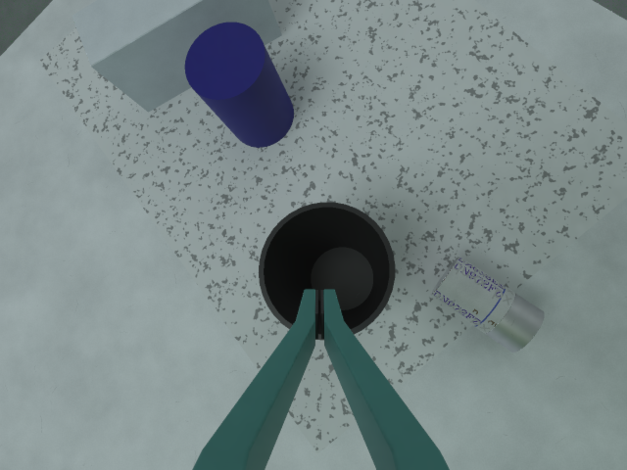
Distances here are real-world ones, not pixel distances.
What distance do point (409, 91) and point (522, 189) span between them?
0.372 ft

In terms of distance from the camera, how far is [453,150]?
0.295 meters

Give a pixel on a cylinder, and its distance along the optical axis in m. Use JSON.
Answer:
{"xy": [240, 83], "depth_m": 0.248}

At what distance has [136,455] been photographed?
30.1 cm

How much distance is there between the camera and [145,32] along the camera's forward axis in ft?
0.916

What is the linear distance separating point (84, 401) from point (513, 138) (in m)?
0.394

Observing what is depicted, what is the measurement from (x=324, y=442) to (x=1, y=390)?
28.0cm

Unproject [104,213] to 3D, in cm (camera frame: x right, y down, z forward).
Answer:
(-18.4, -1.9, 34.3)

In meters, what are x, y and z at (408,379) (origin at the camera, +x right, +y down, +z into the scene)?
(0.066, 0.102, 0.274)

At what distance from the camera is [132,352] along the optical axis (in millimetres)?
316

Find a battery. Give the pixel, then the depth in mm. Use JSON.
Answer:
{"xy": [488, 305], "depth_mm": 242}

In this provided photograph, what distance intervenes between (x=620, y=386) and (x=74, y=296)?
16.25 inches

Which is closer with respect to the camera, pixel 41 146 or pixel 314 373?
pixel 314 373

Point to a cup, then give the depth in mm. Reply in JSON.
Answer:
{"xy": [327, 262], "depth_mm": 294}

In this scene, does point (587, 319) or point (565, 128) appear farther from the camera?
point (565, 128)

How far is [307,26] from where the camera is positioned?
33.7 centimetres

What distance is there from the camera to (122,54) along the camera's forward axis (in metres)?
0.286

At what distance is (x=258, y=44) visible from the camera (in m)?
0.251

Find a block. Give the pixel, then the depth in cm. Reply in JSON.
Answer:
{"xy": [159, 40], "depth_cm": 28.9}

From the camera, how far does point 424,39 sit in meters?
0.315
